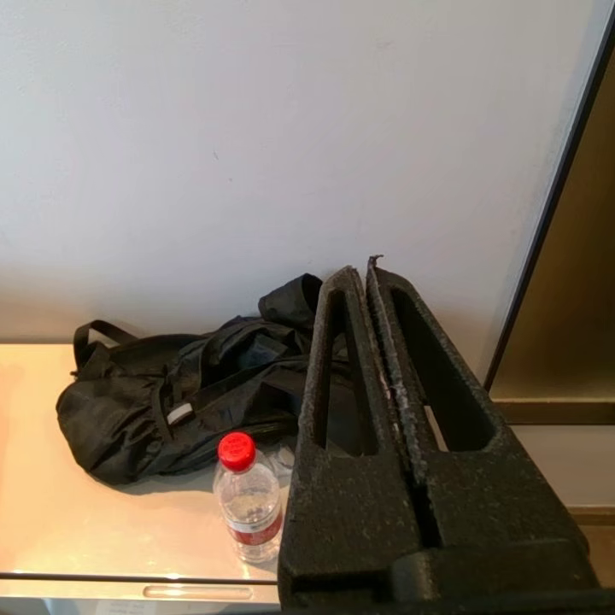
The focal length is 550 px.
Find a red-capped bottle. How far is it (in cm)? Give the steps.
Position in the image: (247, 485)
Endpoints: (220, 506), (278, 486)
Size in the image = √((278 − 220)² + (506 − 486)²) = 61 px
True size ≈ 5.8 cm
Distance = focal length × true size ÷ size in the image = 550 × 5.8 ÷ 61 = 52.3 cm
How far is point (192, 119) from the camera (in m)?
0.582
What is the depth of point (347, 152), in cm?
60.3
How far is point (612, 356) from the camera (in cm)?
91.0
